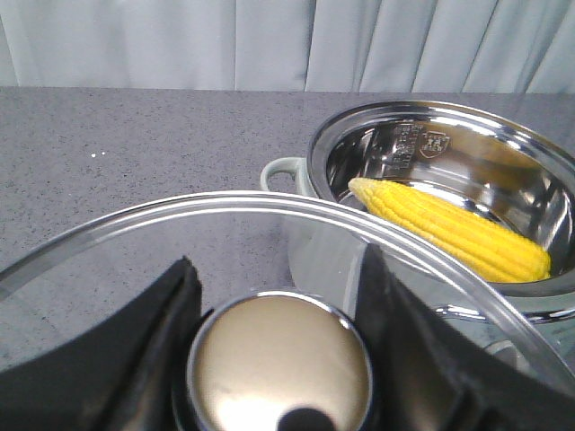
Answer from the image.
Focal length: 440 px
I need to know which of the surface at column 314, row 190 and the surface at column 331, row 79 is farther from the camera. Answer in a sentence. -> When the surface at column 314, row 190 and the surface at column 331, row 79 are compared by camera distance, the farther is the surface at column 331, row 79.
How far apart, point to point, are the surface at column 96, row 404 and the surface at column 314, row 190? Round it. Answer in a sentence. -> Going straight from the surface at column 96, row 404 to the surface at column 314, row 190 covers 10 inches.
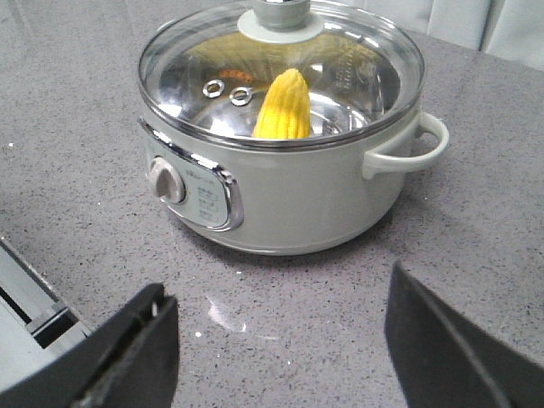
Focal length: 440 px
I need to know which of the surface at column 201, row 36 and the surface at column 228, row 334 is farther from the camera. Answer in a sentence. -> When the surface at column 201, row 36 and the surface at column 228, row 334 are compared by camera distance, the farther is the surface at column 201, row 36.
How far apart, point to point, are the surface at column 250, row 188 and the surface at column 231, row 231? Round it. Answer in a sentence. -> Going straight from the surface at column 250, row 188 to the surface at column 231, row 231 covers 2 inches.
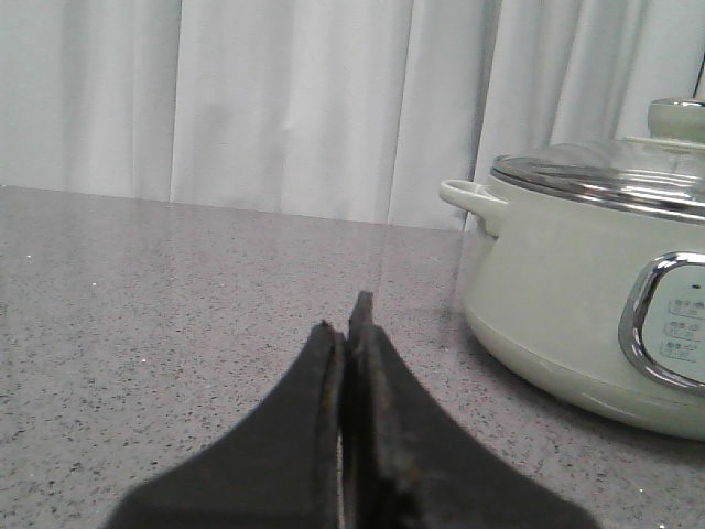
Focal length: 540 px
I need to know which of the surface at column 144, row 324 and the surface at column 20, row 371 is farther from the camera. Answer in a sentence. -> When the surface at column 144, row 324 and the surface at column 20, row 371 are compared by camera distance, the farther is the surface at column 144, row 324.
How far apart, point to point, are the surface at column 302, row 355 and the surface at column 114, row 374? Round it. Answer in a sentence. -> Going straight from the surface at column 302, row 355 to the surface at column 114, row 374 covers 10 inches.
